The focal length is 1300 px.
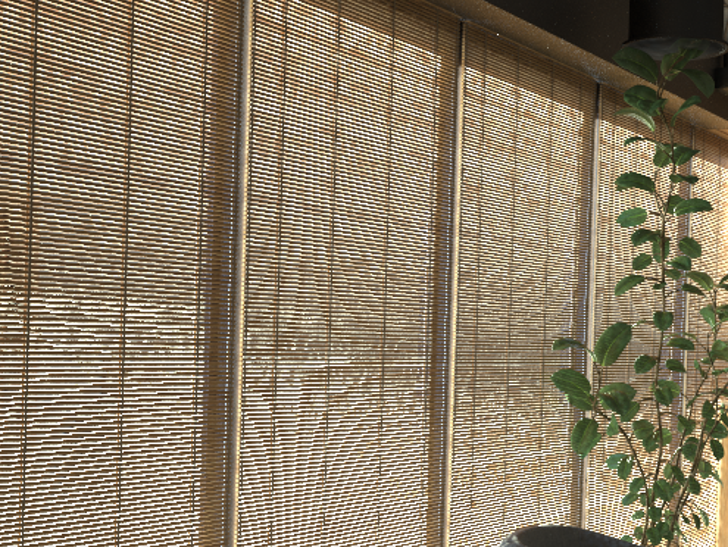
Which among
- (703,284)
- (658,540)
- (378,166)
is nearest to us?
(378,166)

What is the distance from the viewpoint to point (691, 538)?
837 cm

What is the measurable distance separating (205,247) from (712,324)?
14.7ft

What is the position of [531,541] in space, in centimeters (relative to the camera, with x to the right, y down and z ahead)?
(62, 100, 477)

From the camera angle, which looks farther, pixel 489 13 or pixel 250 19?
pixel 489 13

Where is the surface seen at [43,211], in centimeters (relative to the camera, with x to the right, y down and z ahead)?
(-92, -18, 388)

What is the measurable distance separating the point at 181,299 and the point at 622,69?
3292 millimetres

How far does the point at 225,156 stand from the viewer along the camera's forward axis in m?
4.54

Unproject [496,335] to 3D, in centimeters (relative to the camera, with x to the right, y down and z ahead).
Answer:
(63, 30, 613)

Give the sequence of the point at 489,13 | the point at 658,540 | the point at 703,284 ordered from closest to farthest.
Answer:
the point at 489,13, the point at 658,540, the point at 703,284

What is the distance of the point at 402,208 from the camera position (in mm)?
5456

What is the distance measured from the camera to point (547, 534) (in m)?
4.89

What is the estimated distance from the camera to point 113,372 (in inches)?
162

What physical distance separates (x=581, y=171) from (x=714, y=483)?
296cm

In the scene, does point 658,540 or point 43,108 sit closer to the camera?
point 43,108

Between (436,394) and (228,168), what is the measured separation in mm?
1743

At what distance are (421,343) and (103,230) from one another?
1879 mm

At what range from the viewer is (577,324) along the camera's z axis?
23.1ft

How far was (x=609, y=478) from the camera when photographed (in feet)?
23.8

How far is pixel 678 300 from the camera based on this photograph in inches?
320

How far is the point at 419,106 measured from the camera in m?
5.57

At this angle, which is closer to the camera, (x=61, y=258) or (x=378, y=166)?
(x=61, y=258)

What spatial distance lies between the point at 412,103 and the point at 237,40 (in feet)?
3.68
